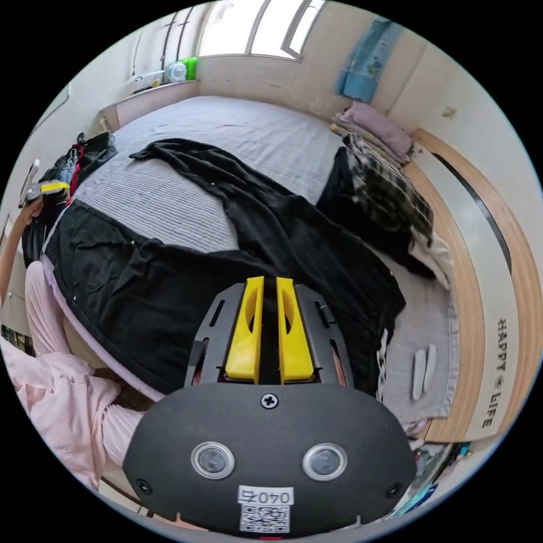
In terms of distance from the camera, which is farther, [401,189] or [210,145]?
[210,145]

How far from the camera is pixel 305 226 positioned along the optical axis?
1.140 feet

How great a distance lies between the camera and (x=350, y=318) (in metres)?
0.280

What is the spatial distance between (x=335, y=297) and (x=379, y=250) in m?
0.264

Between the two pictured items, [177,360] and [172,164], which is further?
[172,164]

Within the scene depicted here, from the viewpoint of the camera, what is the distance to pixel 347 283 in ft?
1.045

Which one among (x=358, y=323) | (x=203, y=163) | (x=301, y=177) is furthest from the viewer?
(x=301, y=177)

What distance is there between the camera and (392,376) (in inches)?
10.66

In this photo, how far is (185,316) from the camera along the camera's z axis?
0.236m

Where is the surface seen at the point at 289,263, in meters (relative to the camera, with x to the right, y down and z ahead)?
(0.034, -0.025, 0.309)

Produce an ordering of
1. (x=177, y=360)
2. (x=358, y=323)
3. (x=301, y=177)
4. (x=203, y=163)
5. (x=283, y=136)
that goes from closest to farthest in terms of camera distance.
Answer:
(x=177, y=360), (x=358, y=323), (x=203, y=163), (x=301, y=177), (x=283, y=136)

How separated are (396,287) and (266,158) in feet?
1.952

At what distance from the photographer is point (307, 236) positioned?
1.133 ft

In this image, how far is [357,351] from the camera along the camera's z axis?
10.17 inches

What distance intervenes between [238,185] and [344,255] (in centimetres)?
31.6

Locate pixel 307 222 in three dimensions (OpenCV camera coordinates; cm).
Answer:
(8.2, -12.5, 34.8)

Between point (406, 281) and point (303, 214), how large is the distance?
0.404 m

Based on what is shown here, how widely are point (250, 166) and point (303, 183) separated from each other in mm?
188

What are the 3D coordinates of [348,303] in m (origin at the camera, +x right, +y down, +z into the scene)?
(0.153, 0.054, 0.297)

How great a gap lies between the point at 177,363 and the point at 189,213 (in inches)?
12.10

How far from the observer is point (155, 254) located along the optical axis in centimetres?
24.7

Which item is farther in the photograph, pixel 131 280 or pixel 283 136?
pixel 283 136

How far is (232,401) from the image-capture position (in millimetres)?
43
